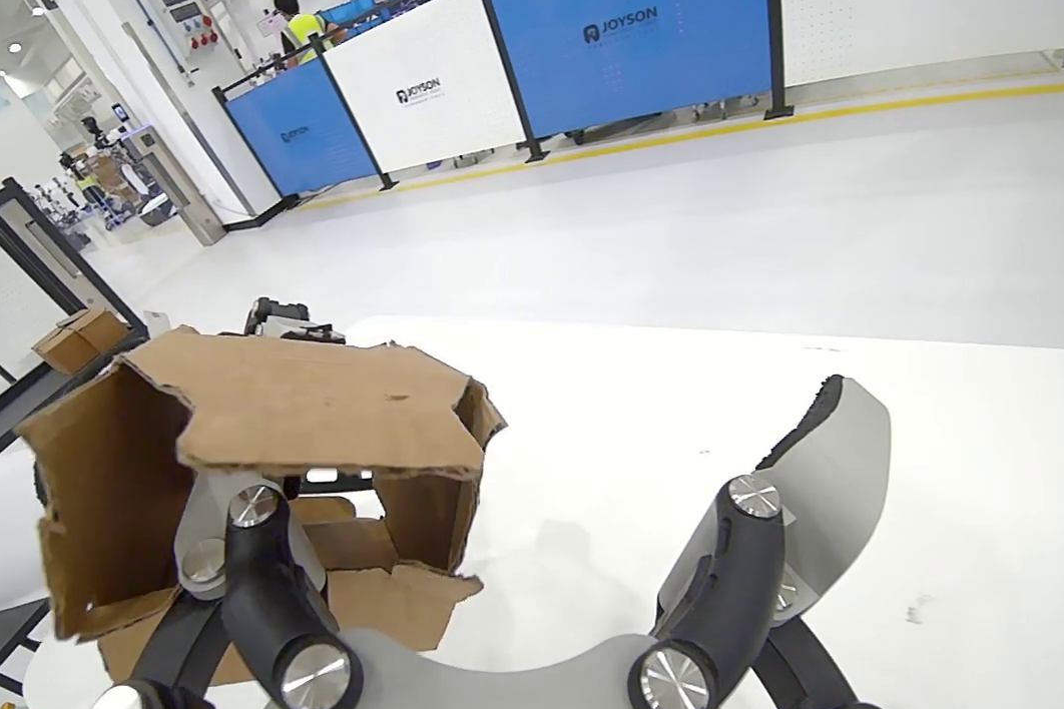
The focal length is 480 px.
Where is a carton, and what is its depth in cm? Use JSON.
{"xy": [91, 331], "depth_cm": 116.0}
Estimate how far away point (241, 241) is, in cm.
396.0
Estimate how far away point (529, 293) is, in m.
1.948
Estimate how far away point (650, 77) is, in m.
2.470
